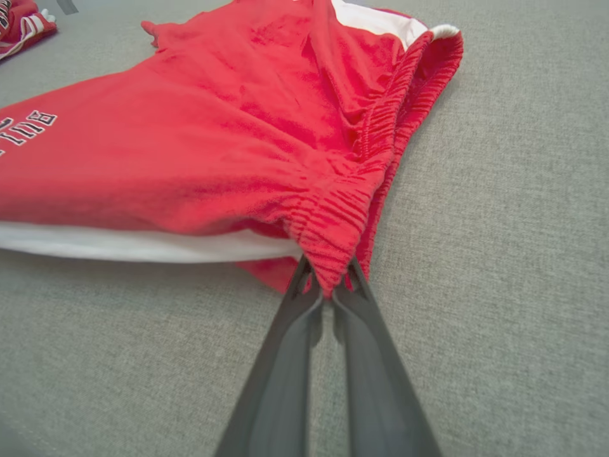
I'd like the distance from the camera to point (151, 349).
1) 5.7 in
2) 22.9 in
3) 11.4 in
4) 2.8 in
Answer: 1
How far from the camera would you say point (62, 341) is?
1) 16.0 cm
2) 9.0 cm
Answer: 1
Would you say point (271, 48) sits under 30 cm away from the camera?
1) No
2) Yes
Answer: 2
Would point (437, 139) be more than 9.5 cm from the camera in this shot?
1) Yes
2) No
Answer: 1
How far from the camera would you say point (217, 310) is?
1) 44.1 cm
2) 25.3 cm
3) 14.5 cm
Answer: 3
